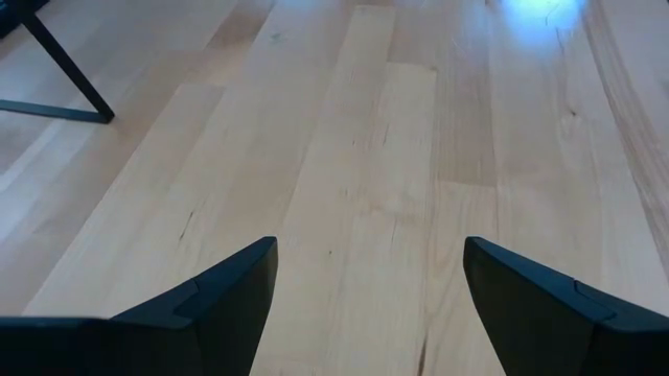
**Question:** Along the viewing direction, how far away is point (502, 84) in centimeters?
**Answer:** Looking through the camera, point (502, 84) is about 29.6 cm away.

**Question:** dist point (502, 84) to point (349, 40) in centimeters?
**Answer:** Between point (502, 84) and point (349, 40), the distance is 15.2 cm.

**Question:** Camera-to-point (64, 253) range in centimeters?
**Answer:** From where the picture was taken, point (64, 253) is about 22.2 cm away.

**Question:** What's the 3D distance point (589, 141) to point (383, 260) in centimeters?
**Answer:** Point (589, 141) and point (383, 260) sit about 18.8 cm from each other.

